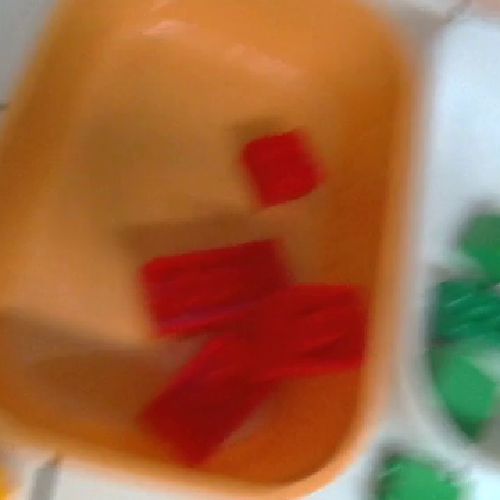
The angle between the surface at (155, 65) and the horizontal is 10 deg.
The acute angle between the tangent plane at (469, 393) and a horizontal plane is 1 deg.
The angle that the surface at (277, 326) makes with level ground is 86 deg.
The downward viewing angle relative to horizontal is 63 deg.
